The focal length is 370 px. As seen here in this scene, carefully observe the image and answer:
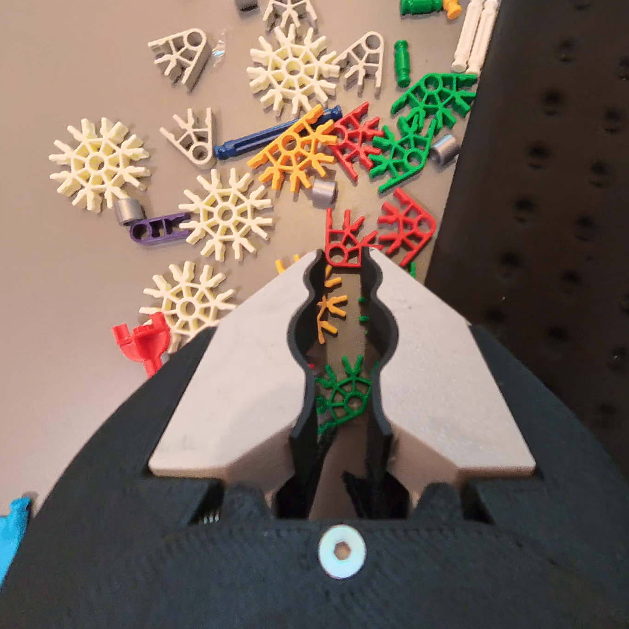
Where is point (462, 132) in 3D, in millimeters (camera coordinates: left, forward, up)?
(-64, 151, 79)

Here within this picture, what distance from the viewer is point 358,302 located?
152 millimetres

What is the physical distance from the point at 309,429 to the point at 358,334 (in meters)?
0.09

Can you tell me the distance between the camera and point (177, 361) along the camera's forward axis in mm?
88

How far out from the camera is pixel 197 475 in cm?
6.6

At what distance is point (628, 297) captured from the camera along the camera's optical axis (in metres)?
0.13

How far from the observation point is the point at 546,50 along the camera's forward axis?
0.427 ft

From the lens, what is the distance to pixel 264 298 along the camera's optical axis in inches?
4.16

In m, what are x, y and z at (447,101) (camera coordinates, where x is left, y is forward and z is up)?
(-0.056, 0.147, 0.089)

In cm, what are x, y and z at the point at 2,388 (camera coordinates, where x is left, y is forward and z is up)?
(12.6, 16.7, -2.9)

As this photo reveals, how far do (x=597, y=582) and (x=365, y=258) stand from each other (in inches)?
3.70

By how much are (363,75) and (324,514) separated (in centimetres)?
18.2

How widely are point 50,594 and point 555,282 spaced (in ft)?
0.50

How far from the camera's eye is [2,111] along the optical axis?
164 millimetres

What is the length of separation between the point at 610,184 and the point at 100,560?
17.8 centimetres

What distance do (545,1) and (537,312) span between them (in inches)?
4.77

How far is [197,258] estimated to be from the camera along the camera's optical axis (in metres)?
0.16

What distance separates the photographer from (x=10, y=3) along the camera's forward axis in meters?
0.16
